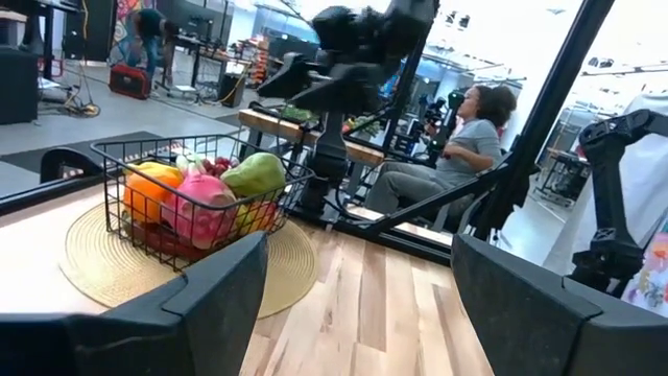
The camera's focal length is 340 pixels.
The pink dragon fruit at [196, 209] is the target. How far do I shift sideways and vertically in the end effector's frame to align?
left 178 millimetres, down 104 millimetres
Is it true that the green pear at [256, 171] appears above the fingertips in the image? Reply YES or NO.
YES
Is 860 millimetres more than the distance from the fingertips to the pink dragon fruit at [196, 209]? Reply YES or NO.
YES
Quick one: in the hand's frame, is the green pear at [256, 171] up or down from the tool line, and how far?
down 89 millimetres
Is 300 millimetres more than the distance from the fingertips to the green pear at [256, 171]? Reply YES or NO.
NO
